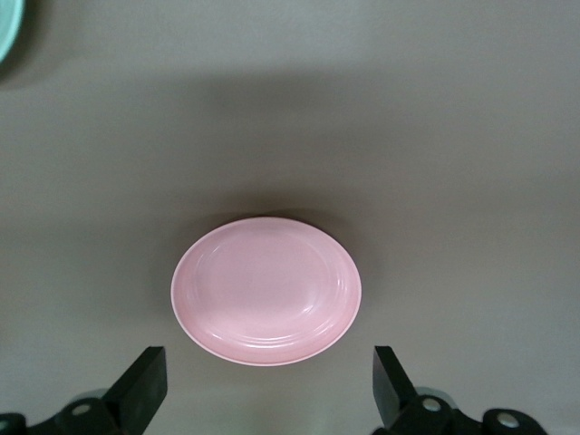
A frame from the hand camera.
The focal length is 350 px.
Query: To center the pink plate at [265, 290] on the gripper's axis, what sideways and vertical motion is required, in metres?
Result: left 0.021, down 0.033
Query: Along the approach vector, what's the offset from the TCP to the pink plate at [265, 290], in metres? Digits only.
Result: 0.221
